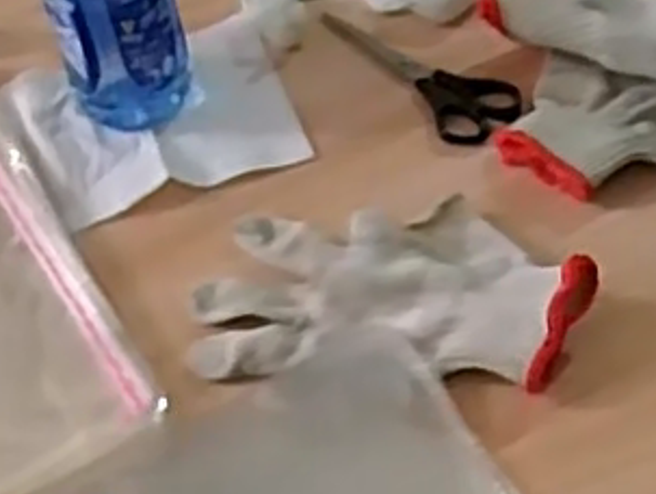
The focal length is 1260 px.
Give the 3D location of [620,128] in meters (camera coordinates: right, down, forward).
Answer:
(0.154, -0.062, 0.659)

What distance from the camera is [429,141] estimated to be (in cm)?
69.3

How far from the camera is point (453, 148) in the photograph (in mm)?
687

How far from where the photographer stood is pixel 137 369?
593 millimetres

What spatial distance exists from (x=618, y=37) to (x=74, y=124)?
1.023ft

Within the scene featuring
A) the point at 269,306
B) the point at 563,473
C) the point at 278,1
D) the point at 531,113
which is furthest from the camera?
the point at 278,1

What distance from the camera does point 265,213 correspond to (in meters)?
0.657

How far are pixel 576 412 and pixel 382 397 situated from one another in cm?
8.8

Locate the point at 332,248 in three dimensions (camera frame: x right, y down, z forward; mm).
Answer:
(2, 0, 626)

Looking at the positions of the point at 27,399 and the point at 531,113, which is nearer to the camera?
the point at 27,399

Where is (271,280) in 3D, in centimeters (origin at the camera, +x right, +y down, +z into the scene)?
(-2.8, 1.7, 62.7)

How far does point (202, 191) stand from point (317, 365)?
0.137 meters

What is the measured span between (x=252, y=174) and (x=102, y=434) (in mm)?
181

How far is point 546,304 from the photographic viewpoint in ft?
1.863

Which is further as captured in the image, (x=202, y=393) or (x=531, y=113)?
(x=531, y=113)

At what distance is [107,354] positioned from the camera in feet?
1.963

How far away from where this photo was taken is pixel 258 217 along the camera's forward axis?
0.654 metres

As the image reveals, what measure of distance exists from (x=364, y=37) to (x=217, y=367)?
9.92 inches

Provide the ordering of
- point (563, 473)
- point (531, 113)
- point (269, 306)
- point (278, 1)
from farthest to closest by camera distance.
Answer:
1. point (278, 1)
2. point (531, 113)
3. point (269, 306)
4. point (563, 473)

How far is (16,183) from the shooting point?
69.2 cm

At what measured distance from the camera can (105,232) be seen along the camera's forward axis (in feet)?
2.173

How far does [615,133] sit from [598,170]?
0.028 m

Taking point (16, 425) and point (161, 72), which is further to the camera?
point (161, 72)
